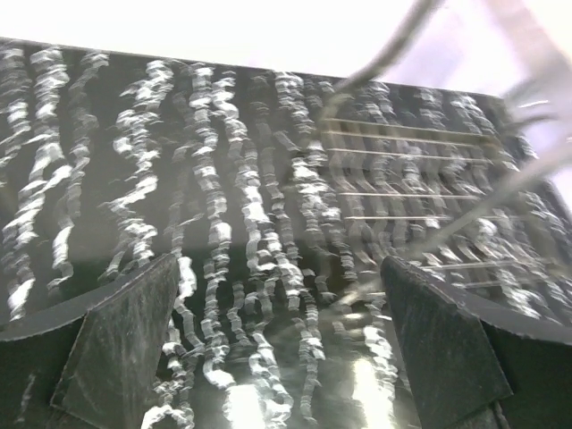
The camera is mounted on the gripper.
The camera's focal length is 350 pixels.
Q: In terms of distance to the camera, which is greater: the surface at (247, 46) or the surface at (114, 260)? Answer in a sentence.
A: Between the surface at (247, 46) and the surface at (114, 260), the more distant from the lens is the surface at (247, 46).
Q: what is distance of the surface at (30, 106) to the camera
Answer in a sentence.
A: The camera sees the surface at (30, 106) at a depth of 48.6 centimeters.
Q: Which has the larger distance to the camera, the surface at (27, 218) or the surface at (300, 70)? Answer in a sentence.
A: Between the surface at (27, 218) and the surface at (300, 70), the more distant from the lens is the surface at (300, 70).
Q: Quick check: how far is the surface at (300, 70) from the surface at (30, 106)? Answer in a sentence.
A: In the real scene, the surface at (300, 70) and the surface at (30, 106) are separated by 46.2 centimeters, point to point.
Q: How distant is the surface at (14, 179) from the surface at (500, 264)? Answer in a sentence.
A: Measured in 3D, the distance from the surface at (500, 264) to the surface at (14, 179) is 76.0 centimeters.
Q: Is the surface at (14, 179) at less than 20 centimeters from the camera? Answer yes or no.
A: No
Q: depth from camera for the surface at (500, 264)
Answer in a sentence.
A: The surface at (500, 264) sits 61.7 centimeters from the camera.
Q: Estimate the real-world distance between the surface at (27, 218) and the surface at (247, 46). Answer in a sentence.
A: Between the surface at (27, 218) and the surface at (247, 46), the distance is 44.3 centimeters.
